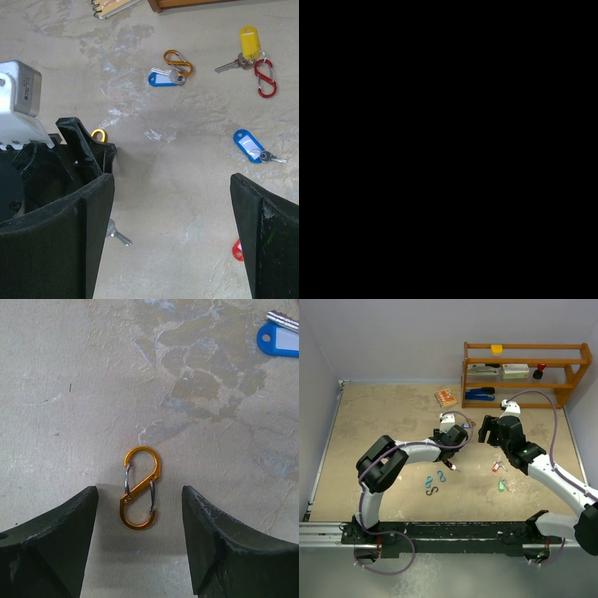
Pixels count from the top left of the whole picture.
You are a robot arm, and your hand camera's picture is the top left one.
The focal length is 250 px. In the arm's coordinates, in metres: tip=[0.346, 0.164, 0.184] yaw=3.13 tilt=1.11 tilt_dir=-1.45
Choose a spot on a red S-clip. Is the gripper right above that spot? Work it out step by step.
Red S-clip: at (264, 78)
Where the gripper would land: (208, 191)
Offset right in the image: about 0.077 m
Offset up in the image: about 0.139 m
Image right, in the arm's axes = (cos(yaw), sin(yaw)) = (cos(3.13), sin(3.13)) = (-1.000, 0.012)
Image up, in the arm's axes = (-sin(yaw), cos(yaw)) = (-0.012, -1.000)
Move = offset right * image right + offset up * image up = 0.077 * (-1.000, 0.012) + 0.139 * (-0.012, -1.000) = (-0.079, -0.138) m
New position = tip + move = (0.346, 0.164) + (-0.079, -0.138) = (0.267, 0.026) m
Distance to move = sqrt((-0.079)^2 + (-0.138)^2) = 0.159 m
Lined up (within 0.02 m)? 0.159 >= 0.02, so no
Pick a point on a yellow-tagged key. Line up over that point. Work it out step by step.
Yellow-tagged key: at (249, 42)
Where the gripper would land: (208, 191)
Offset right in the image: about 0.063 m
Offset up in the image: about 0.192 m
Image right, in the arm's axes = (cos(yaw), sin(yaw)) = (cos(3.13), sin(3.13)) = (-1.000, 0.012)
Image up, in the arm's axes = (-sin(yaw), cos(yaw)) = (-0.012, -1.000)
Move = offset right * image right + offset up * image up = 0.063 * (-1.000, 0.012) + 0.192 * (-0.012, -1.000) = (-0.065, -0.191) m
New position = tip + move = (0.346, 0.164) + (-0.065, -0.191) = (0.281, -0.027) m
Distance to move = sqrt((-0.065)^2 + (-0.191)^2) = 0.202 m
Lined up already (within 0.02 m)? 0.202 >= 0.02, so no
